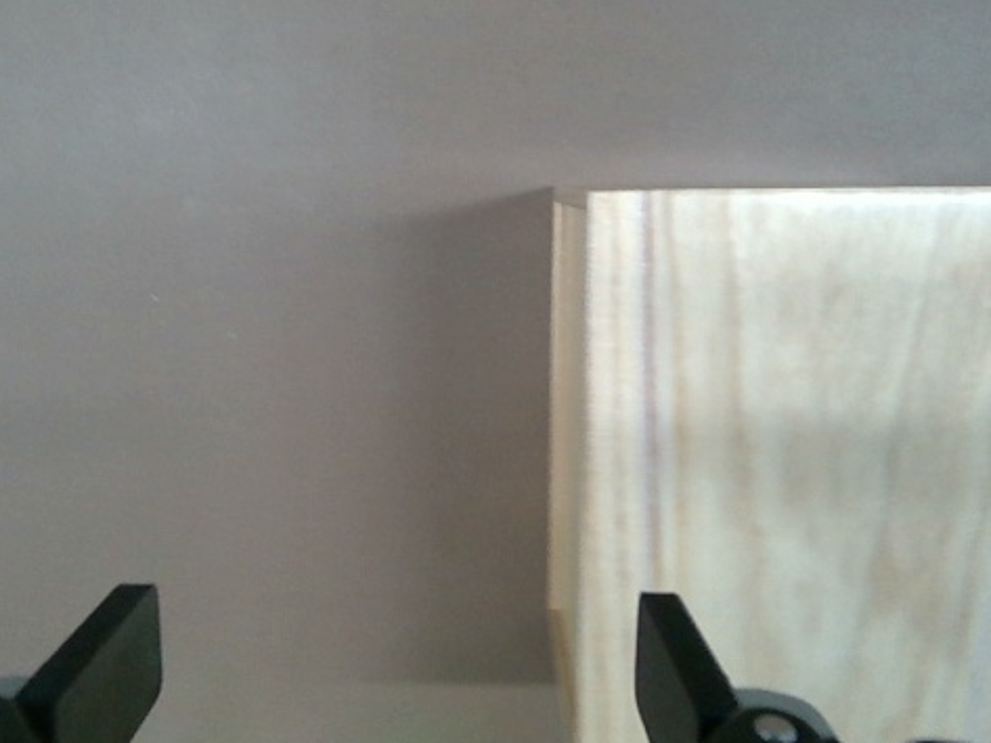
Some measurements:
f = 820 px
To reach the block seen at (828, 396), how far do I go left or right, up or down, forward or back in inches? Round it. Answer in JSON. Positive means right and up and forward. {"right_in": 8, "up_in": 0, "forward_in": 10}
